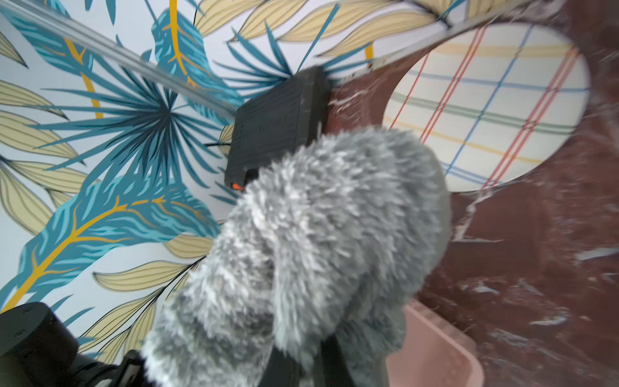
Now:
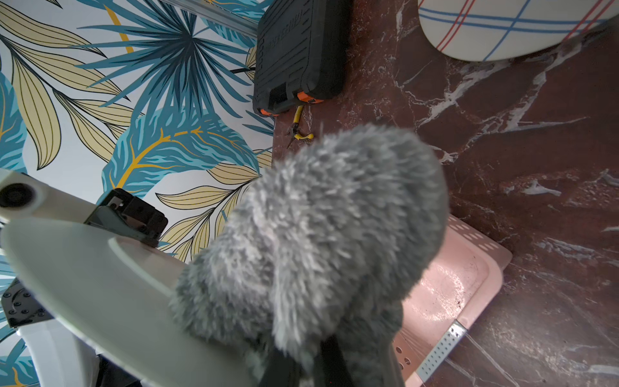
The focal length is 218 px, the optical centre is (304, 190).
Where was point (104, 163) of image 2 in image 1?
[30, 237]
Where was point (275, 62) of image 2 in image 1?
[256, 147]
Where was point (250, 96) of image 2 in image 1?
[222, 169]
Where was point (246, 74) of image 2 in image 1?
[219, 147]
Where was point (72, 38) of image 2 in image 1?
[32, 98]
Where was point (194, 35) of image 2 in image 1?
[173, 110]
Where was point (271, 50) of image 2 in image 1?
[252, 136]
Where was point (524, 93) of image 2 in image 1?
[462, 216]
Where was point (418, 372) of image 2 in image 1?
out of view
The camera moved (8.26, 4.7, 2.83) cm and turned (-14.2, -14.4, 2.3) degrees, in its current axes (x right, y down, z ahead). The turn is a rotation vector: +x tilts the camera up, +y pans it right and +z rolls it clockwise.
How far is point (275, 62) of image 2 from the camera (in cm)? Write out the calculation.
Same point in image 1: (256, 147)
Lens distortion: small, but non-square pixels can throw off triangulation
Depth by eye ≈ 56.8 cm
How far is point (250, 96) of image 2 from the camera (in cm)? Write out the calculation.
Same point in image 1: (222, 169)
Lens distortion: small, but non-square pixels can throw off triangulation
Depth by eye ≈ 77.6 cm
